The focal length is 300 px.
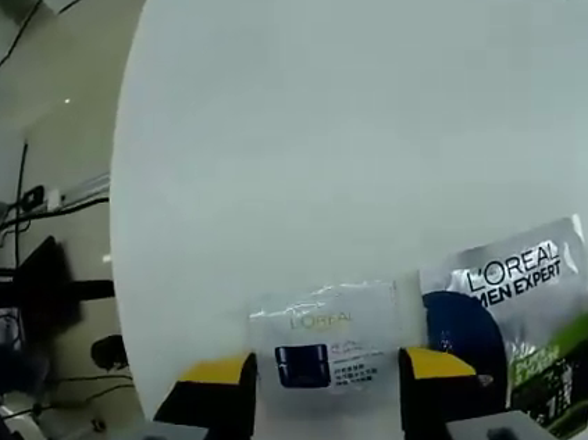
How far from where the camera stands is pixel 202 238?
133mm

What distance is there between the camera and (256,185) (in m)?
0.135

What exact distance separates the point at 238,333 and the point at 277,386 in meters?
0.030

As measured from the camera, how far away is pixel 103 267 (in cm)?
90.8

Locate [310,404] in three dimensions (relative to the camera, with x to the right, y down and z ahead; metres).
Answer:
(0.006, 0.085, 0.116)

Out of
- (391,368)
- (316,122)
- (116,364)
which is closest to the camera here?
(391,368)

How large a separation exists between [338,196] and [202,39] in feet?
0.440

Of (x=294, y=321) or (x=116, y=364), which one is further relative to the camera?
(x=116, y=364)

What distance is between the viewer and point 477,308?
0.361 ft

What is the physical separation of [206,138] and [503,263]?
0.162 meters

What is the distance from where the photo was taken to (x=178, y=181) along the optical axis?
0.139 meters

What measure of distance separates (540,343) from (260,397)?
14.6 centimetres

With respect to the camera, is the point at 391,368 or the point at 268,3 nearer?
the point at 391,368

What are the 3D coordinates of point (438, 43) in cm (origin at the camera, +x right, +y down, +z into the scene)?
(8.6, -10.9, 14.0)

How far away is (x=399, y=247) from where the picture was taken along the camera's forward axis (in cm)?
12.4

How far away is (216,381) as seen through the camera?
0.280 ft

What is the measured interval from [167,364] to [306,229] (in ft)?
0.322

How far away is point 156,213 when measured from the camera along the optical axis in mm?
138

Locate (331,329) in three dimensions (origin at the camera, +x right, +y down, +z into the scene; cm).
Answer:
(1.6, 4.8, 12.1)

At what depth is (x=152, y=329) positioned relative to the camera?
129mm

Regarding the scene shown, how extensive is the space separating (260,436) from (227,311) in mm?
67

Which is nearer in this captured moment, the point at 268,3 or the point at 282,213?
the point at 282,213

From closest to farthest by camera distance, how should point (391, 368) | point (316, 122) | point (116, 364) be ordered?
point (391, 368)
point (316, 122)
point (116, 364)
